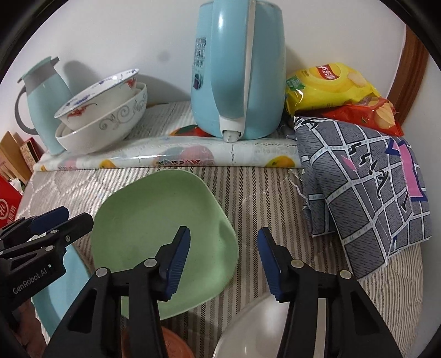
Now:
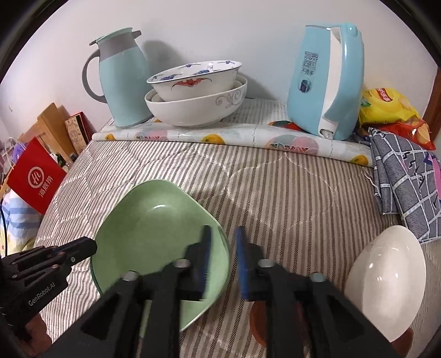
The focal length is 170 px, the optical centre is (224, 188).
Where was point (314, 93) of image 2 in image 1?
[205, 88]
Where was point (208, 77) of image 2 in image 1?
[92, 102]
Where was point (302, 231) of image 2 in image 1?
hidden
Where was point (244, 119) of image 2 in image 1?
[147, 132]
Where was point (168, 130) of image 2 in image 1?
[78, 159]
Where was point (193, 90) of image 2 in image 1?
[83, 118]
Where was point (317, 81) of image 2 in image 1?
[208, 71]
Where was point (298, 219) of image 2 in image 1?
hidden
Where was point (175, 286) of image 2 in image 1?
on the gripper
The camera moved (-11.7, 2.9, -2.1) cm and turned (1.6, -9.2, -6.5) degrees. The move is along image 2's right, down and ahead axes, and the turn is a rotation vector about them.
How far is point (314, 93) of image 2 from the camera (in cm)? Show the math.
Match in image 1: (205, 88)
Lens distortion: too large to triangulate
Depth ≈ 20.7 cm
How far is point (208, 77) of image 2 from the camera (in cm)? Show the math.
Match in image 1: (92, 102)
Lens distortion: too large to triangulate
Depth ≈ 20.9 cm
